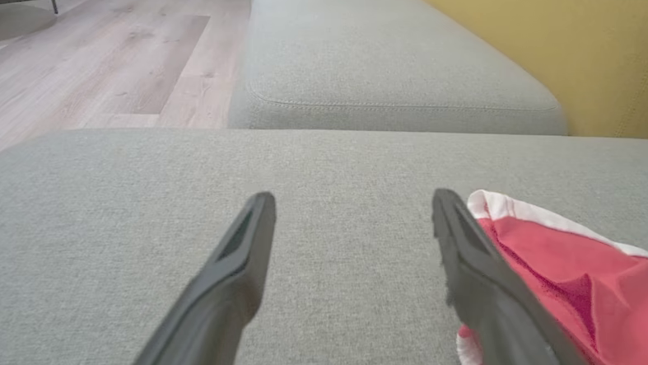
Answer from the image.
### I'd like the distance from the camera to the wood floor at (30,60). It may not be in the frame, in which case answer 'NOT_FOUND'.
1526 millimetres

### Tell me which of the spot at (204,57) and the spot at (292,41) sits nearer to the lens.
The spot at (292,41)

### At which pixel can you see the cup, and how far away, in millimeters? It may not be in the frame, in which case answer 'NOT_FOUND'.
NOT_FOUND

### At what distance from the camera does the spot at (589,337) appear?
161 millimetres

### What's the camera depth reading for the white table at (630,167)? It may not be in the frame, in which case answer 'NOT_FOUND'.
NOT_FOUND

